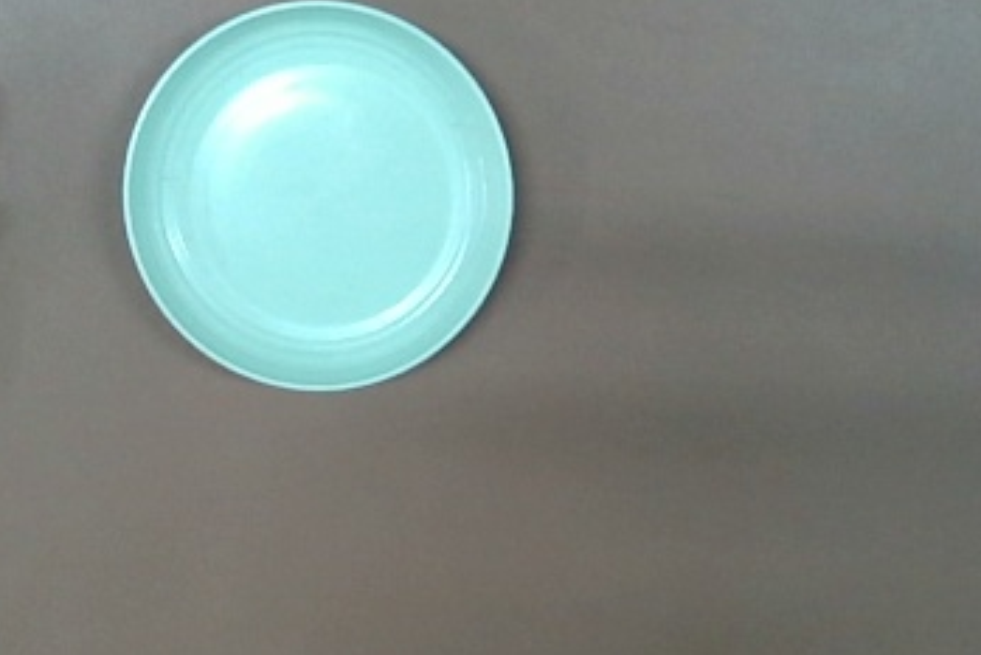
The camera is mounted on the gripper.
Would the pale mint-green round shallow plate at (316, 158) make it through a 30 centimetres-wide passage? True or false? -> true
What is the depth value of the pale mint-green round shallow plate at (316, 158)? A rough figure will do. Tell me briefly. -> Looks like 57 centimetres.
